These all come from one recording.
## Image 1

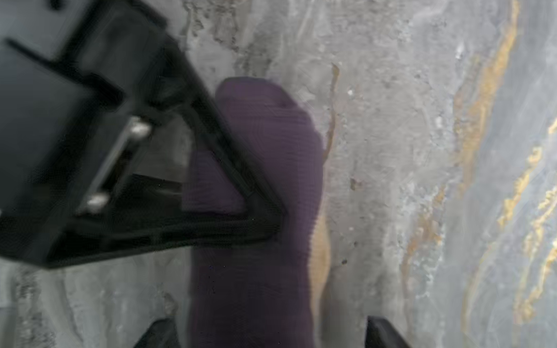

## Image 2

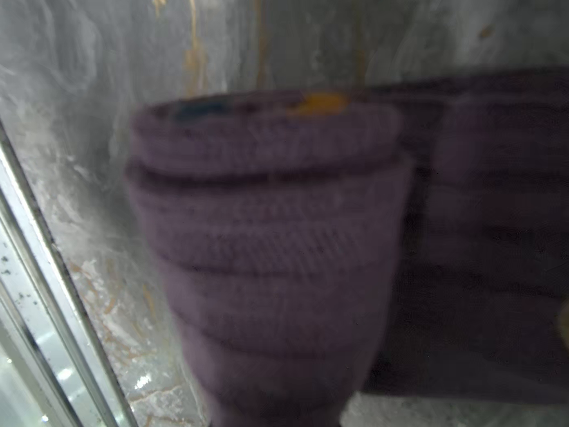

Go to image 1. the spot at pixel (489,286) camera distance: 5.4 in
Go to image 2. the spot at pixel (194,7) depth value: 2.5 in
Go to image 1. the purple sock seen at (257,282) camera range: 5.2 in
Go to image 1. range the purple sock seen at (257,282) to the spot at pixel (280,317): 0.6 in
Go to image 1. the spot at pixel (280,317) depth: 5.2 in
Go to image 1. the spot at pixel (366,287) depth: 6.2 in
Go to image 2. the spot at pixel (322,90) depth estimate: 2.5 in
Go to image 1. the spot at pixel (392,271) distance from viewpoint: 6.0 in
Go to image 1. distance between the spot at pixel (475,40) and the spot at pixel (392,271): 3.6 in
